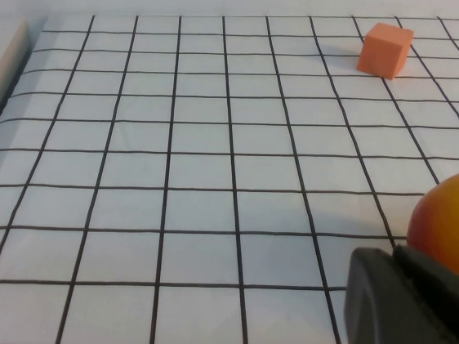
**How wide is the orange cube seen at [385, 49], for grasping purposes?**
4.2 centimetres

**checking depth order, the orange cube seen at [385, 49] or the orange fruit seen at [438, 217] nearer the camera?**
the orange fruit

